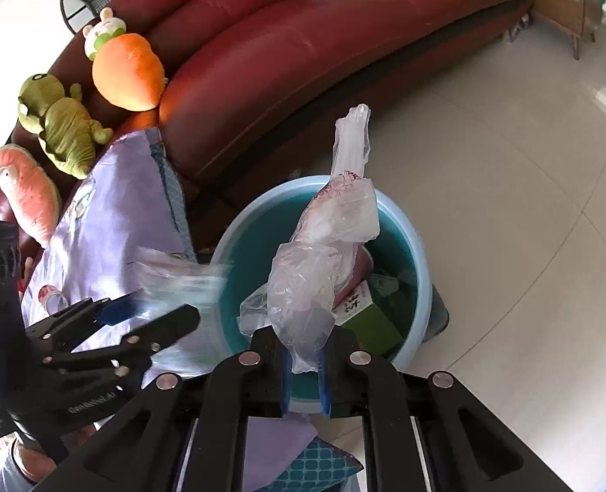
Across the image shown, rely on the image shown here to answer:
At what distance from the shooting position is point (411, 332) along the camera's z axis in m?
0.19

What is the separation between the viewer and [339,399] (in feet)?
0.23

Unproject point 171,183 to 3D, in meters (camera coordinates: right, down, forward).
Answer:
(-0.261, -0.123, 0.475)

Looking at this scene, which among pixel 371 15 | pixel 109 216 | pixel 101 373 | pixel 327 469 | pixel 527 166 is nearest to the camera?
pixel 101 373

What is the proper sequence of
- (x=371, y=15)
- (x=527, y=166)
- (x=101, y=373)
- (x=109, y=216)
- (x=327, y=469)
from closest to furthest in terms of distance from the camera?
(x=101, y=373)
(x=327, y=469)
(x=109, y=216)
(x=371, y=15)
(x=527, y=166)

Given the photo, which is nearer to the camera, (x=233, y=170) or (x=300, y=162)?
(x=233, y=170)

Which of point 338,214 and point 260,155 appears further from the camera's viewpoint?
point 260,155

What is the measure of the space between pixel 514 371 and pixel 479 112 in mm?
787

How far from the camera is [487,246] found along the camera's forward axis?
554 millimetres

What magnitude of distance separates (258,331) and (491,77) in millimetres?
1175

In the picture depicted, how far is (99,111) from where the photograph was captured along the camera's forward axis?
0.66m

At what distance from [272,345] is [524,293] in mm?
672

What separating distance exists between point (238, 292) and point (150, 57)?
849mm

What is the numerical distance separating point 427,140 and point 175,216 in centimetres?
72.6

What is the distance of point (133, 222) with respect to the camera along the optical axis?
306 mm

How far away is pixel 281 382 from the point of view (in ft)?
0.26

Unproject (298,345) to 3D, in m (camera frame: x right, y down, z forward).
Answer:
(-0.002, 0.038, 0.098)

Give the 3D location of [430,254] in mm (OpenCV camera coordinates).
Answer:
(315, 23, 612)

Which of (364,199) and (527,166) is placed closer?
(364,199)

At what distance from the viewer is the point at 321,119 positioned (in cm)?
61.1

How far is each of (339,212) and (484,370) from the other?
1.988ft

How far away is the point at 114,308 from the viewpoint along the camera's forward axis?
161mm

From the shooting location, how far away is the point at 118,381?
8.4 centimetres
